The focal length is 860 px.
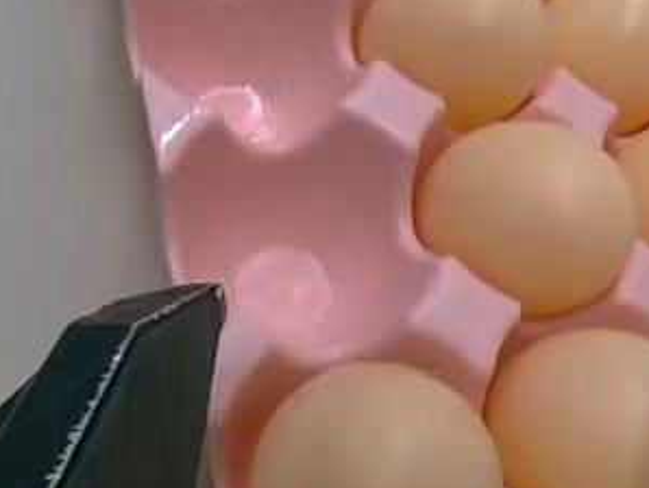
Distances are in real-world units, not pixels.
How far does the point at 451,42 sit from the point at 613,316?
63 mm

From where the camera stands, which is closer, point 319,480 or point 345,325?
point 319,480

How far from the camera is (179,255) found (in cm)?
15.0

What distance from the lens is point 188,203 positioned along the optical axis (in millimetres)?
151

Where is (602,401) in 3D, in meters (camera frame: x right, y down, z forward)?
(0.045, 0.025, 0.134)

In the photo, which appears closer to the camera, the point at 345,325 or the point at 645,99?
the point at 345,325

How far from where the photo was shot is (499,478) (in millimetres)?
127

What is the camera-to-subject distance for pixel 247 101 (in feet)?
0.61

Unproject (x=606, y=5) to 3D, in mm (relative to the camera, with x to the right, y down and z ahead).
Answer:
(66, -56, 197)

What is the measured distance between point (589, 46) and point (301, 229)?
0.08 m

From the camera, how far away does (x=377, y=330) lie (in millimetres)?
147

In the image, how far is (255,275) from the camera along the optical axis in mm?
161

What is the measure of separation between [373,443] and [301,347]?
1.20 inches

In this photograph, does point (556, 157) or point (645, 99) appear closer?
point (556, 157)

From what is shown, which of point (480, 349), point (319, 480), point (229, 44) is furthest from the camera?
point (229, 44)

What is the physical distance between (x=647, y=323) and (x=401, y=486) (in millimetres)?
68

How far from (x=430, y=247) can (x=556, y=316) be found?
0.03 meters

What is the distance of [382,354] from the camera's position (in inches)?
5.67

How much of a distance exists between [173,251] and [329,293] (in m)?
0.03

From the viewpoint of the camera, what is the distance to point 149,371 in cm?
7.6

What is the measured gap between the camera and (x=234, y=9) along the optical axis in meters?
0.19

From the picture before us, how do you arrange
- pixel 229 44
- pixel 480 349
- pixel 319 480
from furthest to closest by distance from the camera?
pixel 229 44 → pixel 480 349 → pixel 319 480

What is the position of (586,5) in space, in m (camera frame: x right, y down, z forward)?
(0.062, -0.056, 0.198)
